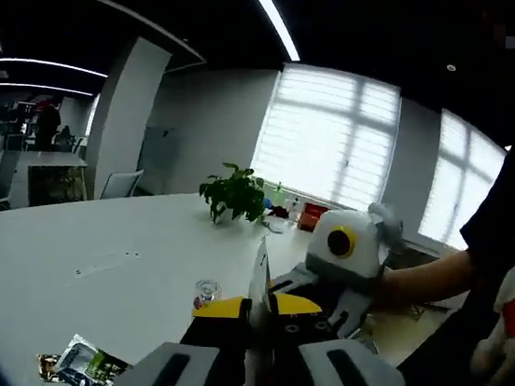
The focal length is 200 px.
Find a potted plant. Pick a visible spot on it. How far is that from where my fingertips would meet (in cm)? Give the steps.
Where the fingertips would meet: pixel (253, 280), depth ~ 12.4 cm
Potted plant: pixel (235, 196), depth ~ 100.4 cm
Ahead = object depth - fingertip depth = 100.4 - 12.4 = 88.0 cm
Right of the fingertips ~ -10.9 cm
Down from the fingertips ~ -9.3 cm
Total distance = sqrt(ahead**2 + right**2 + down**2) = sqrt(88.0**2 + (-10.9)**2 + (-9.3)**2) = 89.2 cm
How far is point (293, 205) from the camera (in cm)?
182.2
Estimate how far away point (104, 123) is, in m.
1.86
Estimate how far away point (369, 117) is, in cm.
208.4
